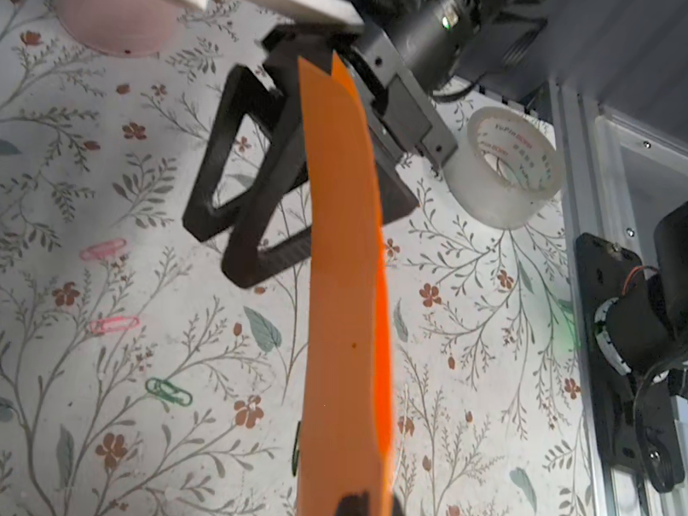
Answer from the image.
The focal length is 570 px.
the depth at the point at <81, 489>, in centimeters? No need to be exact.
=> 31cm
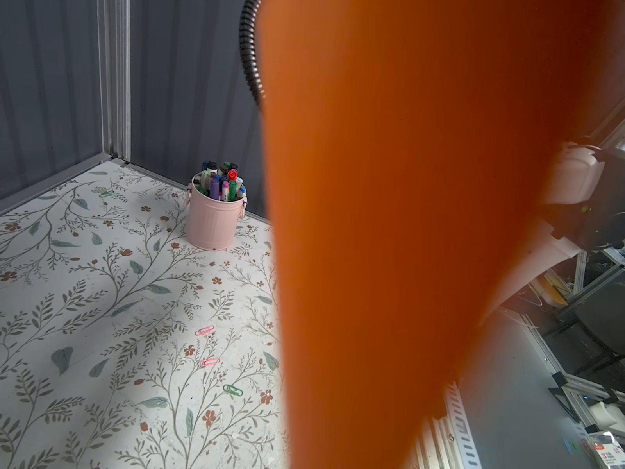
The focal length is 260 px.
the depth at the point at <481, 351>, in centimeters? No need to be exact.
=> 63cm
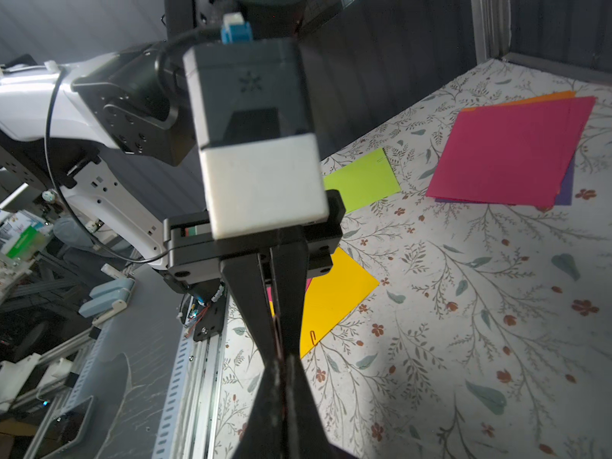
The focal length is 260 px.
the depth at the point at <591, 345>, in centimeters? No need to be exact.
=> 26cm
